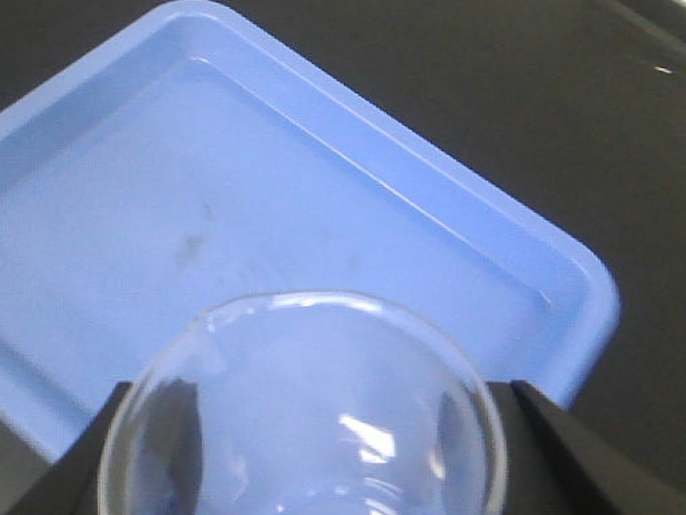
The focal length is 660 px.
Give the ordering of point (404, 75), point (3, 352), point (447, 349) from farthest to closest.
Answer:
point (404, 75), point (3, 352), point (447, 349)

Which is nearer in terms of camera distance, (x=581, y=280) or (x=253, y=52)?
(x=581, y=280)

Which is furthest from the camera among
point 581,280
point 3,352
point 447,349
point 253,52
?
point 253,52

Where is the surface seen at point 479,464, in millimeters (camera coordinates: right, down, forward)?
(19, 29, 93)

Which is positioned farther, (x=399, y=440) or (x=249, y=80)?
(x=249, y=80)

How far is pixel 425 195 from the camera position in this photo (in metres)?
0.403

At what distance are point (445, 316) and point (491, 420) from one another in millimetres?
285

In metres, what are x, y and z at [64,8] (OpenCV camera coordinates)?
(-0.189, -0.169, 0.445)

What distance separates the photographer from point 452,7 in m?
0.515

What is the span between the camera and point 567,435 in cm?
9.4

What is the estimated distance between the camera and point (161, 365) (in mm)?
103

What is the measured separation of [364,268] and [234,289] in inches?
2.99

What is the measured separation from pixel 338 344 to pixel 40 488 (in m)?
0.050

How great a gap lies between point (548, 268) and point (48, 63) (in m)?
0.335

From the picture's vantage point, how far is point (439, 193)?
398 millimetres

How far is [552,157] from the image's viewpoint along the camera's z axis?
45.5cm

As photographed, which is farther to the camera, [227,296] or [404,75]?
[404,75]

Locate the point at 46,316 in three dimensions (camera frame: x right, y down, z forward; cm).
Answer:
(-15.3, 3.0, 33.7)

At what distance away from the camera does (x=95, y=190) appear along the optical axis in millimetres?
379

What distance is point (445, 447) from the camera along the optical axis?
0.103 meters

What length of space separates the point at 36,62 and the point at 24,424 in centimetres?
24.8

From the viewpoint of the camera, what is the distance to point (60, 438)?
28.0 cm

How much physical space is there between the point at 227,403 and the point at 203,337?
0.039 feet
